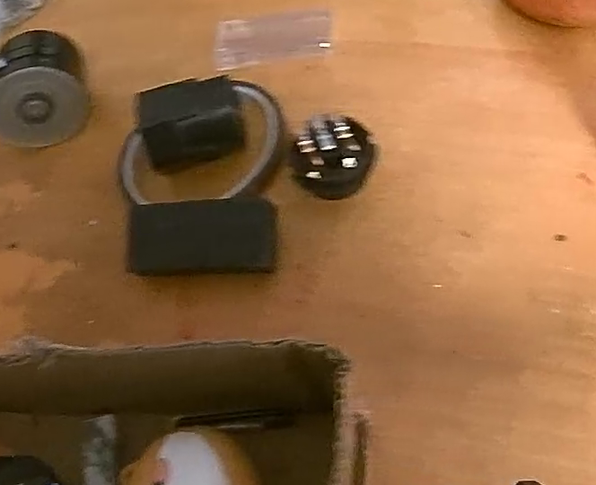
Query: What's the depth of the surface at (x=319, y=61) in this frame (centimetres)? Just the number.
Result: 36.2
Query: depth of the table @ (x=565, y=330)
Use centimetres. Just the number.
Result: 25.7
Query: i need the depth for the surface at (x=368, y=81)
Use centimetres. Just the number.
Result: 34.7
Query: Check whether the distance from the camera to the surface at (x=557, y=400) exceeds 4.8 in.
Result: Yes.
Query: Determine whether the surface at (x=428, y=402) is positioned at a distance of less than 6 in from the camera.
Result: No.
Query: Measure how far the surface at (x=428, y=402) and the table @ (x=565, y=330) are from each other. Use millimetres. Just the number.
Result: 64
